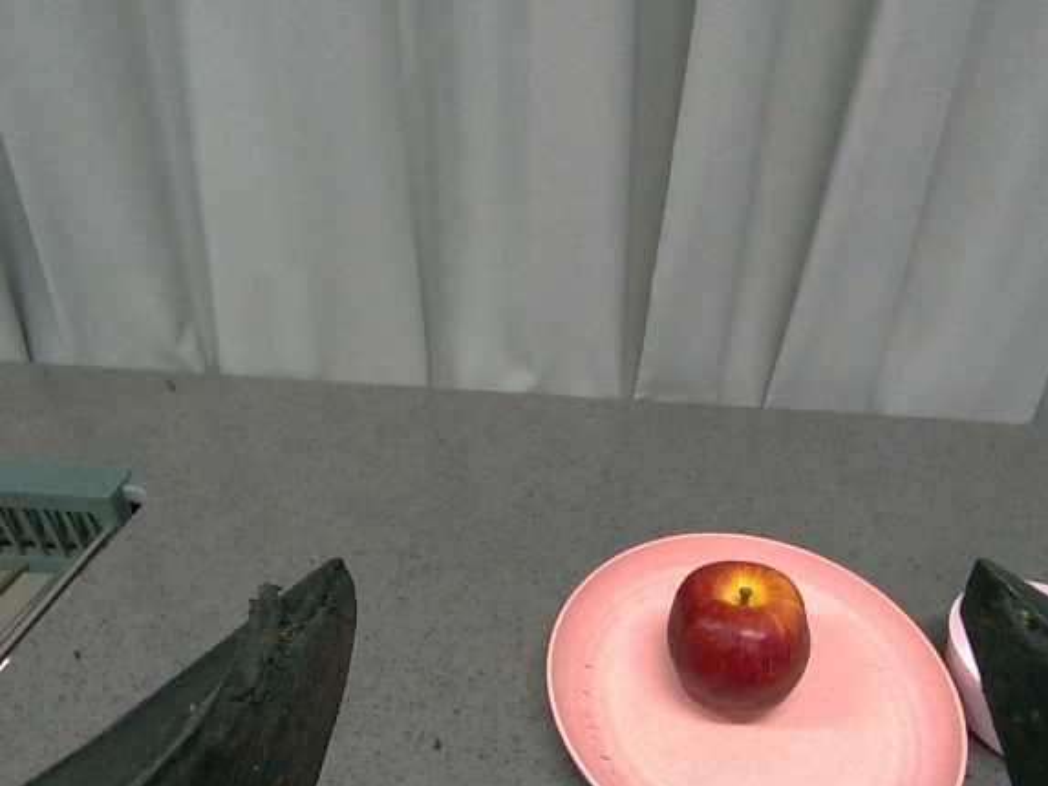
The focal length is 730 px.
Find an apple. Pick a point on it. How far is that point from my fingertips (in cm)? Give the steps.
Where the fingertips would meet: pixel (658, 582), depth ≈ 10.2 cm
Apple: pixel (737, 622), depth ≈ 36.9 cm
Ahead = object depth - fingertip depth = 36.9 - 10.2 = 26.7 cm
Right of the fingertips ≈ 6.8 cm
Down from the fingertips ≈ 6.9 cm
Distance = √(ahead² + right² + down²) = √(26.7² + 6.8² + 6.9²) = 28.4 cm
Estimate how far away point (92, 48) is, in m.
0.565
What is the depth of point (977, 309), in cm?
64.9
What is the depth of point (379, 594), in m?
0.478
